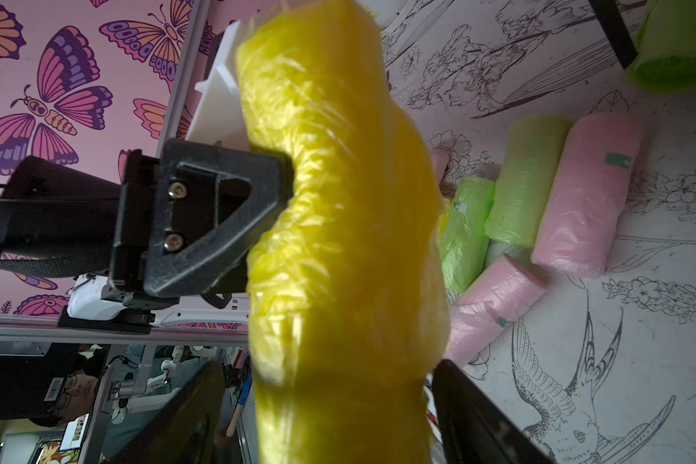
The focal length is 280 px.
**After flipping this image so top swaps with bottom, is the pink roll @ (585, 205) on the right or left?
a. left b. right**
b. right

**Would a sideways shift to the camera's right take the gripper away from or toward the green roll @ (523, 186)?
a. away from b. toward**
b. toward

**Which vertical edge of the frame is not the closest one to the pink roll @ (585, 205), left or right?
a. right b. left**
b. left

